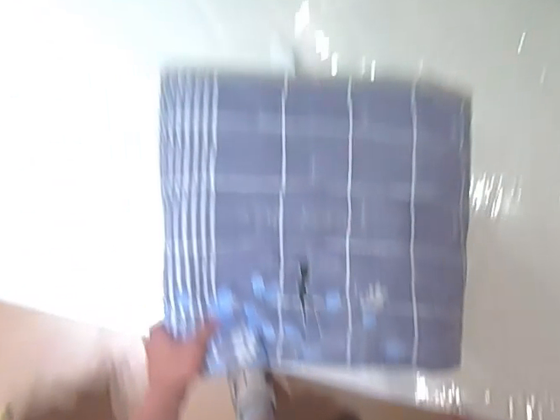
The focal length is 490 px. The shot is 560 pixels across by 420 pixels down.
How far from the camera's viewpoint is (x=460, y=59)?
0.912 meters

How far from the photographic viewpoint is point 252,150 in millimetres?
682

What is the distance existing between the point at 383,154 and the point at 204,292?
0.319 meters

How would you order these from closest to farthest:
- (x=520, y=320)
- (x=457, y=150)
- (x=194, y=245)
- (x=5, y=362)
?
(x=194, y=245) < (x=457, y=150) < (x=520, y=320) < (x=5, y=362)

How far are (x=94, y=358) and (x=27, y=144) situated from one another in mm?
574

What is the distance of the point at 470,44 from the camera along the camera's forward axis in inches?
35.80

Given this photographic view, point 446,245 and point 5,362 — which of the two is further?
point 5,362

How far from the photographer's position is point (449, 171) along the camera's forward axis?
2.377 feet

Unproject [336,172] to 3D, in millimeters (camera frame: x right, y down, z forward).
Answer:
(81, -53, 691)

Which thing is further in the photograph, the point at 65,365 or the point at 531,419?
the point at 65,365

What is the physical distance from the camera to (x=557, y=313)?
2.808 ft

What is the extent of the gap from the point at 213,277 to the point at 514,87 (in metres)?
0.672

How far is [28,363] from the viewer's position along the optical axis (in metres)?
1.276

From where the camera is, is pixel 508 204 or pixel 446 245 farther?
pixel 508 204

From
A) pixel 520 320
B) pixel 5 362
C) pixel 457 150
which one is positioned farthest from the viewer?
pixel 5 362

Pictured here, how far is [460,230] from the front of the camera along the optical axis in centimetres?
73.7

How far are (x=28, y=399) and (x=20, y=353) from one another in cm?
11.6

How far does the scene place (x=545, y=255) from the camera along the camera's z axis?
864mm

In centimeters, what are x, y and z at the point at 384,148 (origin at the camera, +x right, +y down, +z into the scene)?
(15.2, -9.0, 70.0)

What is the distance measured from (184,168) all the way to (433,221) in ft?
1.197

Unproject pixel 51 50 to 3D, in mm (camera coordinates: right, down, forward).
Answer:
(-519, -363, 1151)

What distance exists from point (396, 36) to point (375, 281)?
497mm

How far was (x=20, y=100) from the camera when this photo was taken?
1.109 meters
